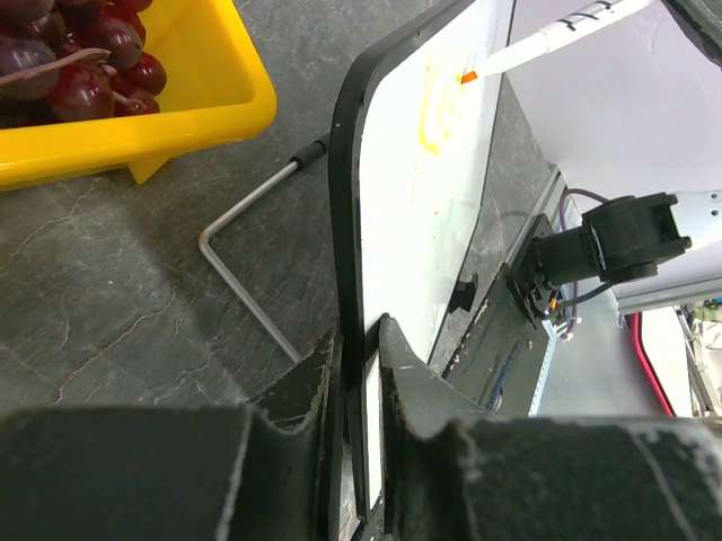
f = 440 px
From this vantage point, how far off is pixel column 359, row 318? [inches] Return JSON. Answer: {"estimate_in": 4.7}
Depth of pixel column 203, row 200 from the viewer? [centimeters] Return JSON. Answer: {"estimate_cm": 22.6}
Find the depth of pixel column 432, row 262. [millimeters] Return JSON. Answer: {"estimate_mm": 222}
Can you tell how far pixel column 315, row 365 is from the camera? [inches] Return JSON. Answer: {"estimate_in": 4.0}
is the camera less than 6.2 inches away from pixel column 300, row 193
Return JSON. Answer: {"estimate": false}
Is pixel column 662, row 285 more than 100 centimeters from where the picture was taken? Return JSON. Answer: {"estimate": false}
